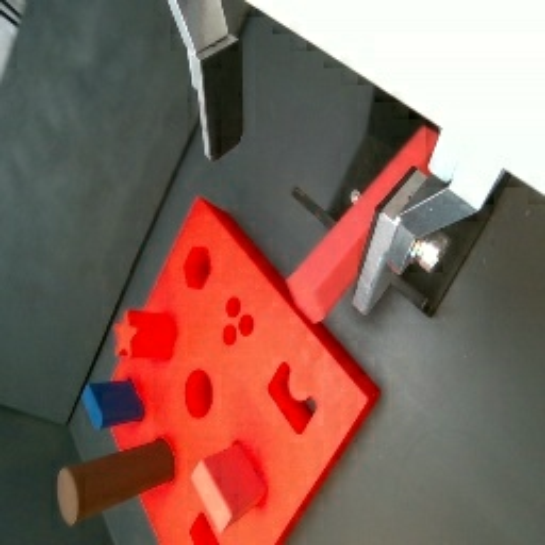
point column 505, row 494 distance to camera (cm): 24
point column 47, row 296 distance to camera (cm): 45
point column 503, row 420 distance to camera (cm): 25
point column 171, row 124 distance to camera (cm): 43
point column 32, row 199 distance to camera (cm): 42
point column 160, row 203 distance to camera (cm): 46
